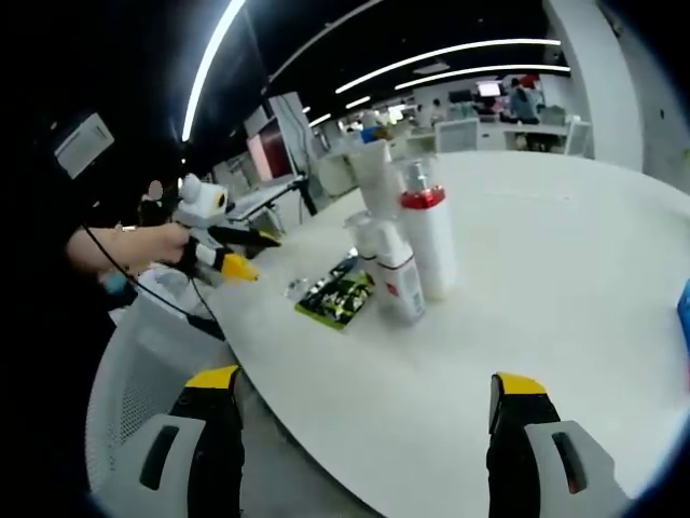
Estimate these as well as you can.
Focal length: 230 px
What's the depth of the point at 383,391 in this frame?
~188 mm
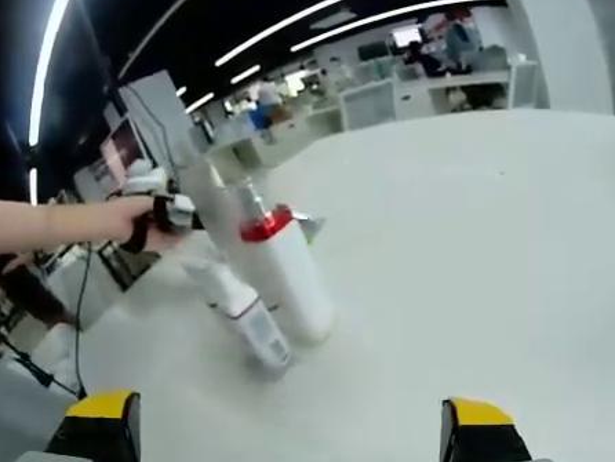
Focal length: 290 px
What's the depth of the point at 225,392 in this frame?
~238 mm
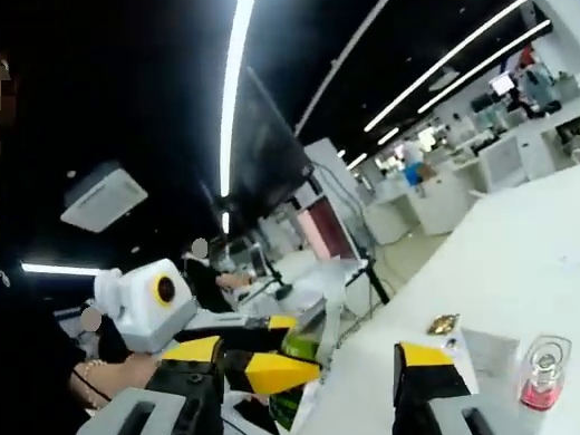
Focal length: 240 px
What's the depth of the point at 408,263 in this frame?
~2508 mm
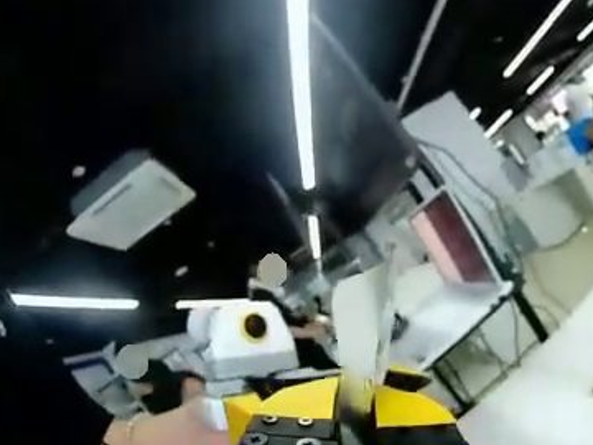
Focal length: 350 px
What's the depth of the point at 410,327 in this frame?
~861 mm
